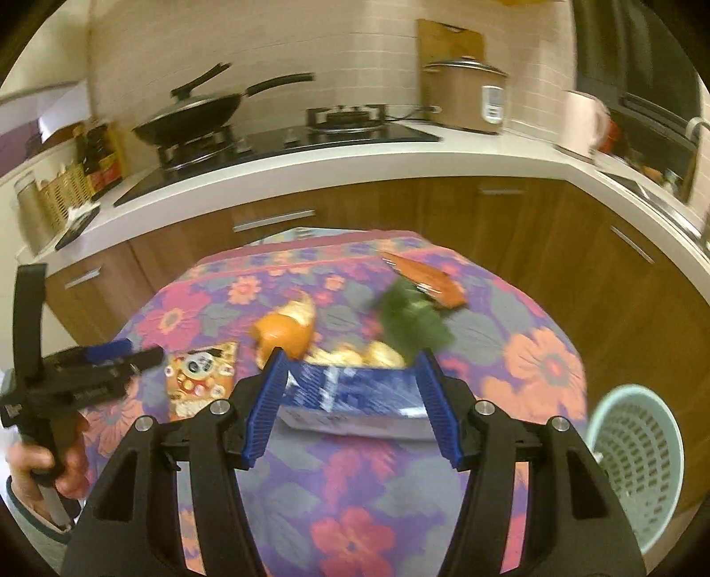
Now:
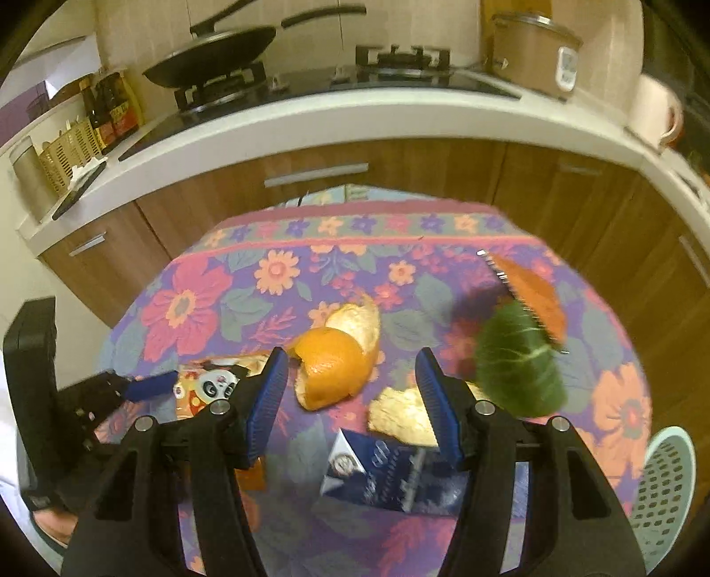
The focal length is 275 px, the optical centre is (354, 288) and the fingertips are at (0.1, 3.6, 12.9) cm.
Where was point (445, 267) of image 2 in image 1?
[367, 276]
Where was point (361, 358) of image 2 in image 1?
[299, 331]
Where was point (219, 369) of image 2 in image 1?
[200, 352]
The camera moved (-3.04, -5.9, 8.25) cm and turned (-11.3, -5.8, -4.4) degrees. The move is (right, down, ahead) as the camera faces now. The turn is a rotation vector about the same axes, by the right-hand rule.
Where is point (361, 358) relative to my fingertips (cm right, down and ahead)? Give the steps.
Match in image 1: (299, 331)
Lens distortion: small
Corrected for the turn = (299, 331) rotated by (11.3, 5.8, 4.4) degrees = (327, 273)
Parallax in y = 273 - 358 = -85 px
Pixels from centre = 273 - 288 = -15 px
Depth = (focal length × move down - pixels from centre × move ahead) / parallax = (275 × (-5.9) - (-15) × 8.25) / (-85) = (-1622.5 - (-123.75)) / (-85) = -1498.75 / (-85) = 17.6 cm
Right of the camera = (x - centre x) × depth / focal length = (361 - 354) × 17.6 / 275 = 0.4 cm
Down from the camera = (y - centre y) × depth / focal length = (358 - 288) × 17.6 / 275 = 4.5 cm
From the fingertips = (right, down, depth) - fingertips = (0.4, 4.5, 17.6) - (0.1, 3.6, 12.9) = (0.3, 0.9, 4.7) cm
Would closing now pinch that exact spot? no
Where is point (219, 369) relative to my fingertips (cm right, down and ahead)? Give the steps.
Match in image 1: (200, 352)
Lens distortion: large, but it mostly cancels out here
Corrected for the turn = (200, 352) rotated by (11.3, 5.8, 4.4) degrees = (235, 285)
Parallax in y = 285 - 369 = -84 px
Pixels from centre = 285 - 288 = -3 px
Depth = (focal length × move down - pixels from centre × move ahead) / parallax = (275 × (-5.9) - (-3) × 8.25) / (-84) = (-1622.5 - (-24.75)) / (-84) = -1597.75 / (-84) = 19.0 cm
Right of the camera ≈ -10.6 cm
Down from the camera ≈ 6.4 cm
From the fingertips = (right, down, depth) - fingertips = (-10.6, 6.4, 19.0) - (0.1, 3.6, 12.9) = (-10.7, 2.8, 6.1) cm
Would closing now pinch that exact spot? no
